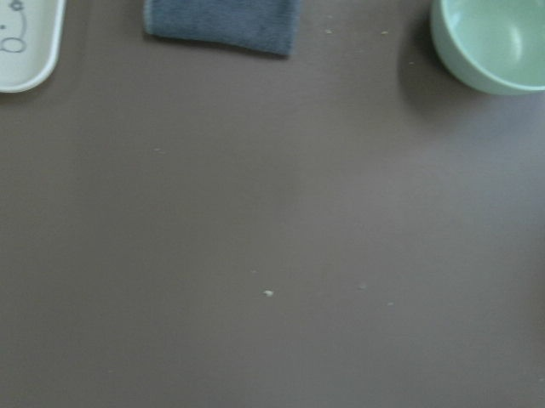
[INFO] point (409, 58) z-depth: 13.5 inches
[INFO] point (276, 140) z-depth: 12.8 inches
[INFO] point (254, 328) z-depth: 12.2 inches
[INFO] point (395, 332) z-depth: 12.6 inches
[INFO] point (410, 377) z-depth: 12.5 inches
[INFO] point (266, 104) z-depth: 12.9 inches
